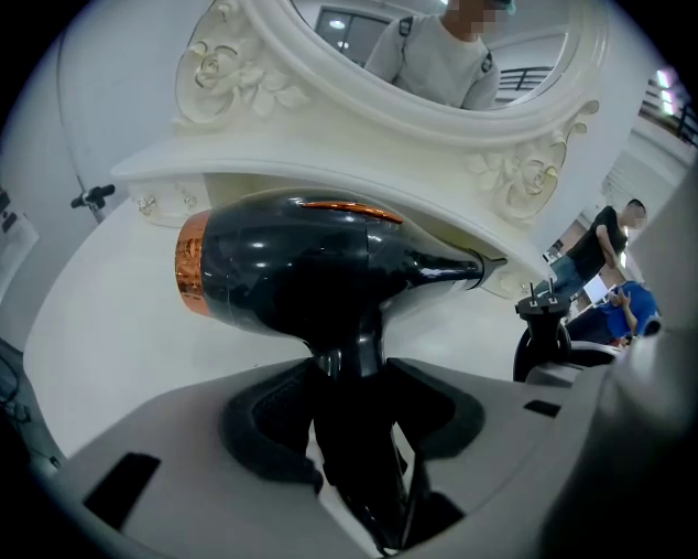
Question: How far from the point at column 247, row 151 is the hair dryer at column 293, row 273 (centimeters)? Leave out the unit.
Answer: 16.0

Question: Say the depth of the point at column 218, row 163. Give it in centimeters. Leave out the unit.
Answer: 10.7

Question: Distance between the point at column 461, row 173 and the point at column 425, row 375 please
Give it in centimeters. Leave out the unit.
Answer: 28.0

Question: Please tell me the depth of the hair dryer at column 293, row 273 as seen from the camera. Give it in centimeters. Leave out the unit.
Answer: 6.3

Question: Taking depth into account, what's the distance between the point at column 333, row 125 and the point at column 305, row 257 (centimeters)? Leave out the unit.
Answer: 21.1

